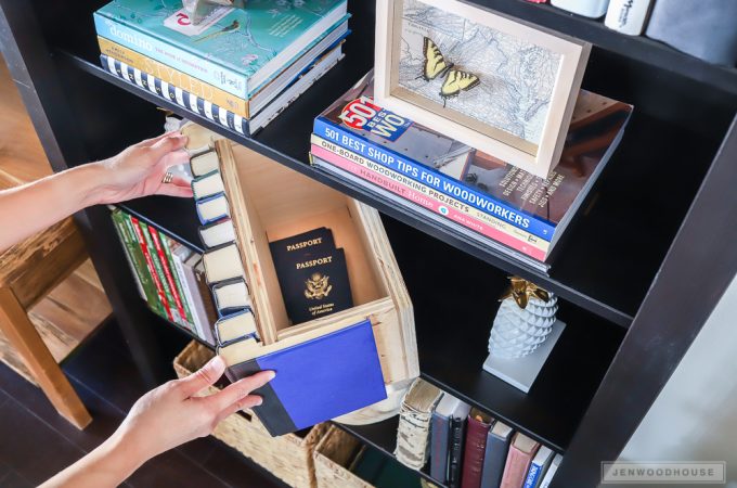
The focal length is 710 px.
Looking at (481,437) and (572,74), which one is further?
(481,437)

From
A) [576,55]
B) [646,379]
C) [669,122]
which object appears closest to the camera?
[576,55]

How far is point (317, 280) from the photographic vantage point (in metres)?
1.23

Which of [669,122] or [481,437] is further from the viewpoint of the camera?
[481,437]

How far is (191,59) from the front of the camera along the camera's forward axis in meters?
0.98

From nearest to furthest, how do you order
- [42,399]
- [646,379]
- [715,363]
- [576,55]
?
[576,55] → [646,379] → [715,363] → [42,399]

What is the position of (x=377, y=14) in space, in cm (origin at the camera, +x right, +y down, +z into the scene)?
(1, -26, 81)

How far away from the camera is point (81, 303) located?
1912 millimetres

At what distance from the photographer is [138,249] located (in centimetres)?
149

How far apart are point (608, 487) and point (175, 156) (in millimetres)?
1158

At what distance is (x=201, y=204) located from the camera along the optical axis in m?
1.07

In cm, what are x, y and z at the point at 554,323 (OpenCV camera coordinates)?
(32, 14, 121)

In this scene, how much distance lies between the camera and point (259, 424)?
5.22ft

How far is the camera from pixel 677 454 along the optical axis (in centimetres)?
146

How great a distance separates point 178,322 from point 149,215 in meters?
0.34

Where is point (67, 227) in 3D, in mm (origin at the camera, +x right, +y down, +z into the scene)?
(-651, -36, 1531)

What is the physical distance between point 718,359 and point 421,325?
0.51 m

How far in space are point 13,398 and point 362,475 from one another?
976 millimetres

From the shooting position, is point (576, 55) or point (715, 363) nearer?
point (576, 55)

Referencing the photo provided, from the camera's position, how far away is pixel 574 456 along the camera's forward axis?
3.50 ft

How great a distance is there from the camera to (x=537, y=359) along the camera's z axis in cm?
116

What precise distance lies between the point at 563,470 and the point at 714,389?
1.19 ft

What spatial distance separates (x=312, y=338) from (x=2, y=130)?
105cm
